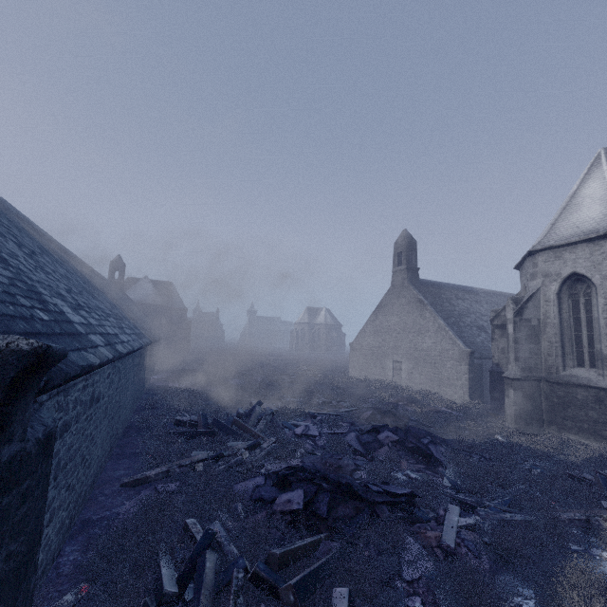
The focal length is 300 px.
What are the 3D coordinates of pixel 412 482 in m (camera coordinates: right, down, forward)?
(2.50, 4.11, 6.98)

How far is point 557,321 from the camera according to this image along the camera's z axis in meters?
11.8

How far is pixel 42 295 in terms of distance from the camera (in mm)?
5590

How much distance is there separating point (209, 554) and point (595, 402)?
13061 mm

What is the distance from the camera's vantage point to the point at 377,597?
3.79 m

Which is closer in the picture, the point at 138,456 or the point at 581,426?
the point at 138,456

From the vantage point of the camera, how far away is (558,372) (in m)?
11.6

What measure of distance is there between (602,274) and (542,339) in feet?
9.84

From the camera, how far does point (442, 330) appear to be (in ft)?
67.1

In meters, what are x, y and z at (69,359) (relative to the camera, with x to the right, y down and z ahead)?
(-3.10, 0.75, 4.02)

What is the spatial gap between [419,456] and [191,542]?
22.0ft

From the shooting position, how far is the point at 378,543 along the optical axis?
16.0 ft

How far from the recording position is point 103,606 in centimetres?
339

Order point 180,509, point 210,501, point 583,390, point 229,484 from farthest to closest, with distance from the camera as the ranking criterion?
1. point 583,390
2. point 229,484
3. point 210,501
4. point 180,509

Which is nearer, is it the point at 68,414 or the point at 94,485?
the point at 68,414

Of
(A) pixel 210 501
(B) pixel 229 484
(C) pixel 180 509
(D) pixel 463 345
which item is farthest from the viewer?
(D) pixel 463 345

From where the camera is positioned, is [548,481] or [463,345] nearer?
[548,481]

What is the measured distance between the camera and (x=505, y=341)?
49.4ft

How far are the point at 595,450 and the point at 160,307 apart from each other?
48.9m

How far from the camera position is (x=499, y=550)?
187 inches

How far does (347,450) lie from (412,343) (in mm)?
15820

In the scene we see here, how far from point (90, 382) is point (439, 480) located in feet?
24.8

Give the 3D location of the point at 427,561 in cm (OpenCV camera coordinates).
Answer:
(187, 389, 458)
